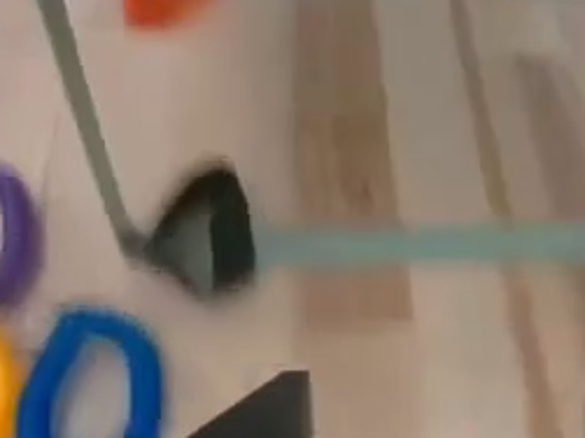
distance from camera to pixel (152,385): 240 mm
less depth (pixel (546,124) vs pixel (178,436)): Pixel (178,436)
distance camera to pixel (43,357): 248 mm
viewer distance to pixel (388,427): 235 mm
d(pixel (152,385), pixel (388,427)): 75 mm
